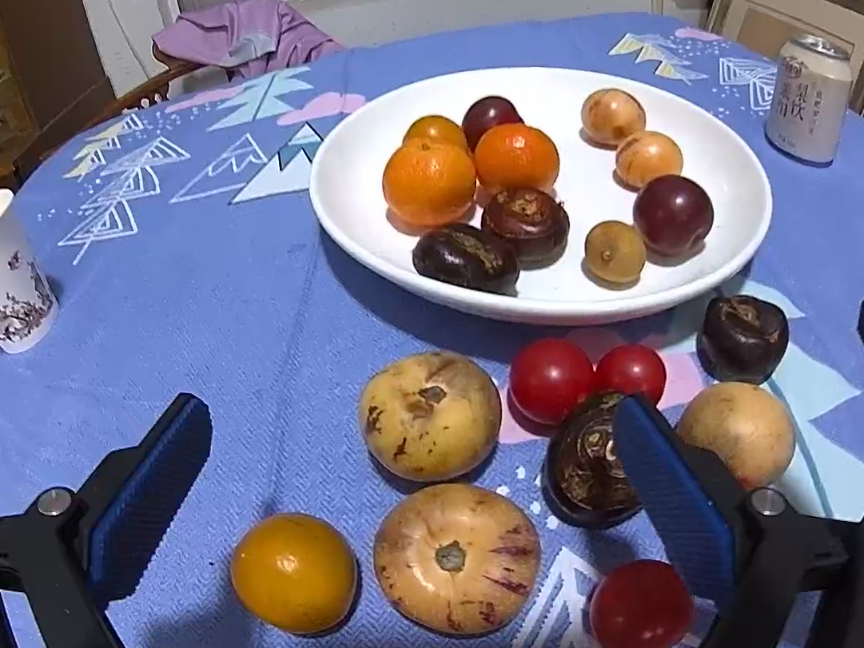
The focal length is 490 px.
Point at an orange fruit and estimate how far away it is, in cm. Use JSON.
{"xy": [428, 176], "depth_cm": 23.0}
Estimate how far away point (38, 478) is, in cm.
16.2
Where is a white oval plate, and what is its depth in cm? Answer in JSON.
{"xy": [548, 97], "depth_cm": 34.0}
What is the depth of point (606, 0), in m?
1.241
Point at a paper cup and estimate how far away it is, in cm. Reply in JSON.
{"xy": [2, 274], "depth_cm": 20.5}
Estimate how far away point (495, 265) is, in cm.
18.5
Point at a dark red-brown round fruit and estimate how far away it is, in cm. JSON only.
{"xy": [673, 213], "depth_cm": 19.5}
